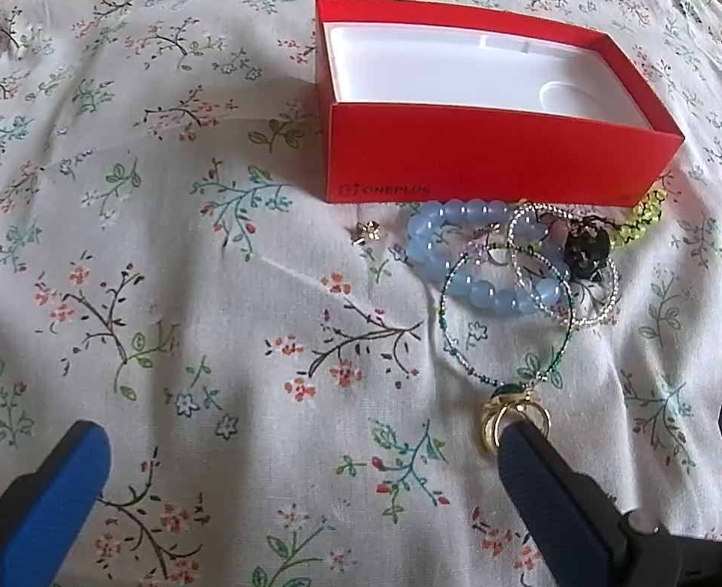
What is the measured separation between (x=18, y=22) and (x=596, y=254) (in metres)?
0.49

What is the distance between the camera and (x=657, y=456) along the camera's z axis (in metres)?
0.16

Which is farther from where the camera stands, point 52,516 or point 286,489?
point 286,489

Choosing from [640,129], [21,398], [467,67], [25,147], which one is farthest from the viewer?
[25,147]

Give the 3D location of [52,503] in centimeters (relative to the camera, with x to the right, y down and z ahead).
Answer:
(-5.6, 4.0, 6.6)

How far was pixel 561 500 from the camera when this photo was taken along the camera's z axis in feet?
0.26

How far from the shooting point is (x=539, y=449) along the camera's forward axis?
94mm

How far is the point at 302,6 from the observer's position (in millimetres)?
281

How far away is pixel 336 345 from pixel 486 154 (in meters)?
0.10

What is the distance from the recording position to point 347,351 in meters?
0.17

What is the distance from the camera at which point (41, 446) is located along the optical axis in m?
0.15

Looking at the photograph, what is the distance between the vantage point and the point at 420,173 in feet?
0.65

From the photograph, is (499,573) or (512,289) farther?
(512,289)

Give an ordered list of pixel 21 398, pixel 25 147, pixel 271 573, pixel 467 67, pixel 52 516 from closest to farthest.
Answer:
pixel 52 516 → pixel 271 573 → pixel 21 398 → pixel 467 67 → pixel 25 147

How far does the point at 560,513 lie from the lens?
0.256 feet

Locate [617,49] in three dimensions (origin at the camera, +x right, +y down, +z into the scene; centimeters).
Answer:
(15.9, -14.4, 21.9)

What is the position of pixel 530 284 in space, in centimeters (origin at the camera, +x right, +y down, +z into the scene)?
(7.7, -0.4, 20.0)

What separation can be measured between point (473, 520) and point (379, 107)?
0.15 metres

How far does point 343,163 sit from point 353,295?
0.179 feet

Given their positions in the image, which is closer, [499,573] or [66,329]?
[499,573]

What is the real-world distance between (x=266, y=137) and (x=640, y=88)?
0.21m

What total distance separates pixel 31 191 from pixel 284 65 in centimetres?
16.6

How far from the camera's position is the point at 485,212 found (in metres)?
0.21
